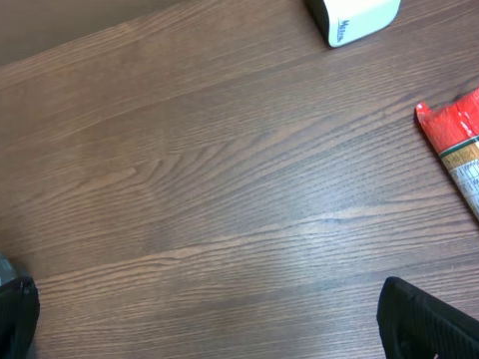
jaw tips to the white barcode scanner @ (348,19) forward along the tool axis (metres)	0.366
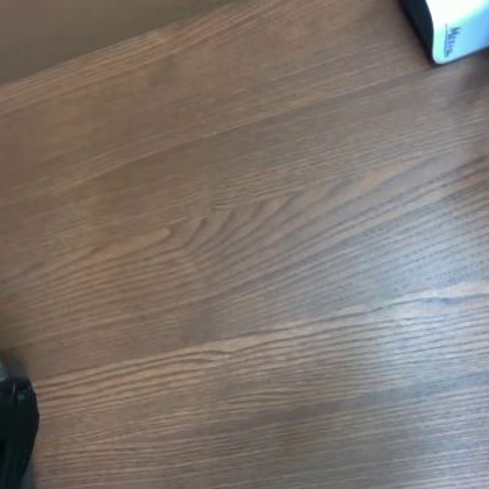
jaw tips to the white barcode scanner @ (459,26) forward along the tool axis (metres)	0.367
